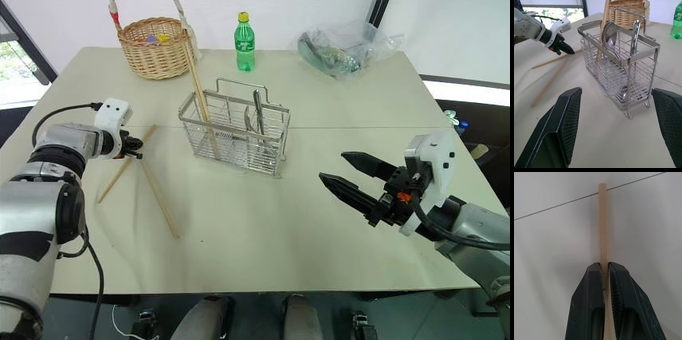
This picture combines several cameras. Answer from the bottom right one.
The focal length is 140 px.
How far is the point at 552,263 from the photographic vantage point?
0.111 m

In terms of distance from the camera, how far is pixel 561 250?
0.364 ft

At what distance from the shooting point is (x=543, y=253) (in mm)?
114

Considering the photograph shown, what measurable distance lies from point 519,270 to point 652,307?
10.9 centimetres

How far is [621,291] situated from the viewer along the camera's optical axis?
6.5cm

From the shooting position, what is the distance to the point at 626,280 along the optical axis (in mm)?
72

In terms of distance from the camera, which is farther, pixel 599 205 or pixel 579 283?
pixel 599 205

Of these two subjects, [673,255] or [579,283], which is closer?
[579,283]

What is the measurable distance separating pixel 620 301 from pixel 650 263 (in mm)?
52

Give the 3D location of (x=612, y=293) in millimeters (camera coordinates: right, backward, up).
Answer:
(8, -79, -21)

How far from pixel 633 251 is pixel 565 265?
5.3 centimetres

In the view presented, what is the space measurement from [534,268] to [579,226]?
5.3 cm

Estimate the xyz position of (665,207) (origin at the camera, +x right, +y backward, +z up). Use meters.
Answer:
(0.053, -0.110, 0.038)

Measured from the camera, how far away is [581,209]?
115 millimetres

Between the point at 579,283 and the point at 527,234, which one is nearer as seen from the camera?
the point at 579,283

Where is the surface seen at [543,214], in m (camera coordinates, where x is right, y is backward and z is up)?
(-0.049, -0.121, 0.037)

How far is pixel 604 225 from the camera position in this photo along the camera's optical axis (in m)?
0.108

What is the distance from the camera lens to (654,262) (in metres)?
0.104

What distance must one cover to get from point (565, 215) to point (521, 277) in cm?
6.5

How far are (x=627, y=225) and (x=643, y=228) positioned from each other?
1.2cm

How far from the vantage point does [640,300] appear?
64mm
